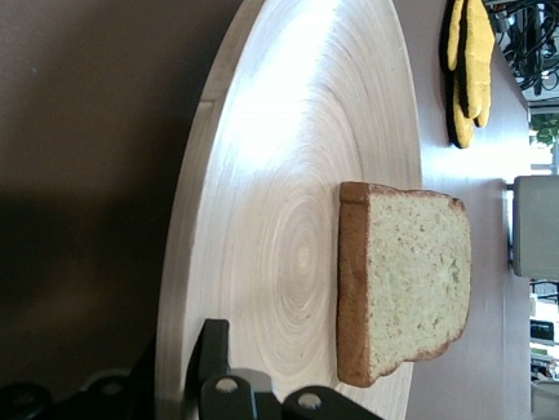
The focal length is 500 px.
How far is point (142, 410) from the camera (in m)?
0.116
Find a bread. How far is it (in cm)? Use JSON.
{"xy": [403, 238], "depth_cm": 31.1}
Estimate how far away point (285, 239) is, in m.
0.240
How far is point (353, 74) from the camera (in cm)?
28.2
